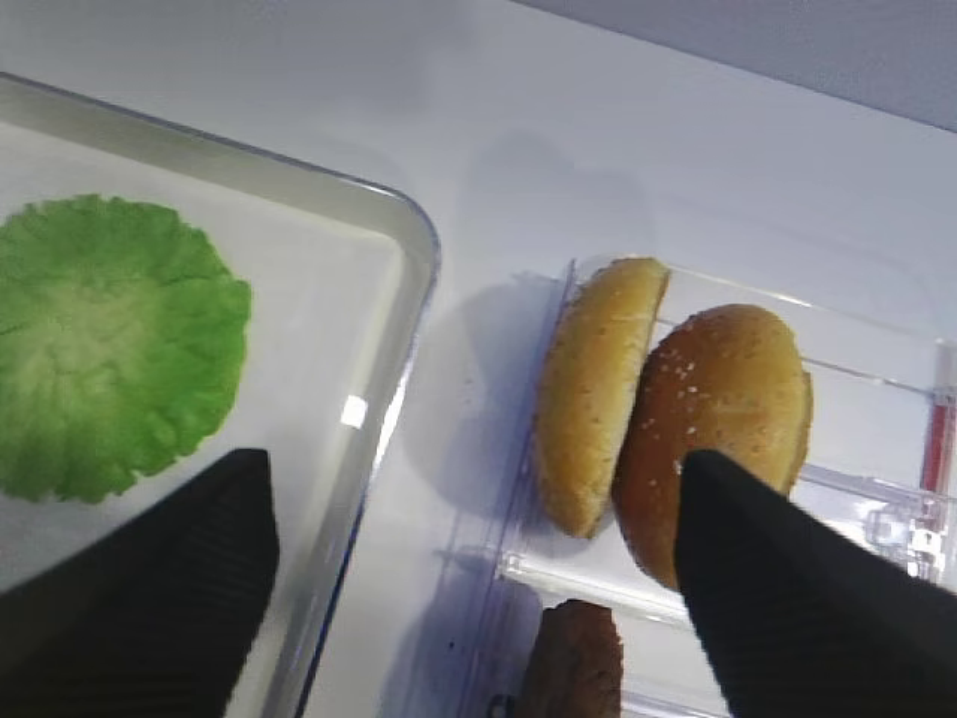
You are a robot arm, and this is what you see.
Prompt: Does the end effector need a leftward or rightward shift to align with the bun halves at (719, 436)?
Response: right

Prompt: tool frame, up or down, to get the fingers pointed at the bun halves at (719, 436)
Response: down

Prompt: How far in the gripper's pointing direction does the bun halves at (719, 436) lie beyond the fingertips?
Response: 7.6 centimeters

